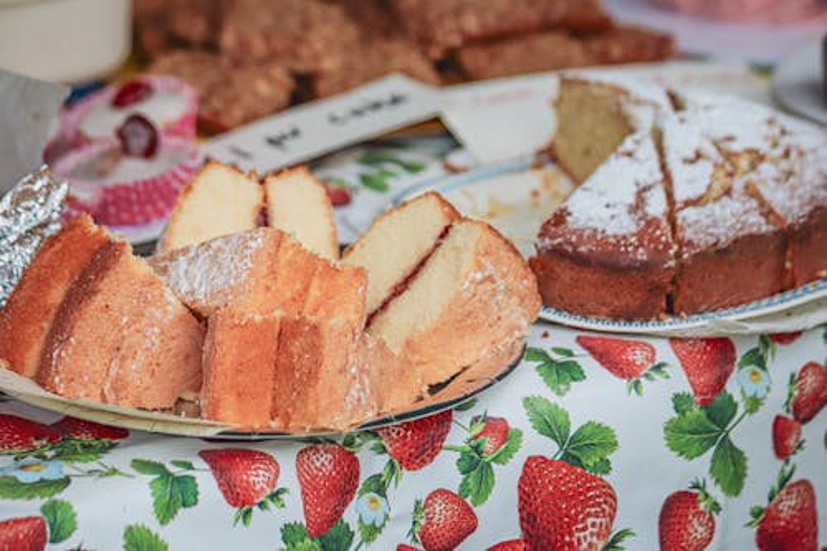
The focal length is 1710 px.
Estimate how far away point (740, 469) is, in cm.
74.1
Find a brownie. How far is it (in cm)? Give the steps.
Pixel: (229, 86)
Opposite edges: (149, 68), (288, 101)
Apparent size = √((288 - 149)² + (101 - 68)²) = 143 px
Real size ≈ 8.1 cm
Depth = focal length · real size / apparent size = 1710 · 8.1 / 143 = 96.9 cm
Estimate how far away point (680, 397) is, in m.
0.721
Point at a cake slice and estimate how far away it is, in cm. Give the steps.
Pixel: (717, 224)
Opposite edges: (685, 111), (740, 303)
Apparent size = √((740 - 685)² + (303 - 111)²) = 200 px
Real size ≈ 8.9 cm
Depth = focal length · real size / apparent size = 1710 · 8.9 / 200 = 76.1 cm
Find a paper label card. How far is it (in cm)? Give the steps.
Pixel: (326, 124)
Opposite edges: (207, 154), (437, 91)
Apparent size = √((437 - 207)² + (154 - 91)²) = 238 px
Real size ≈ 13.0 cm
Depth = focal length · real size / apparent size = 1710 · 13.0 / 238 = 93.4 cm
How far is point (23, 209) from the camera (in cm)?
70.3
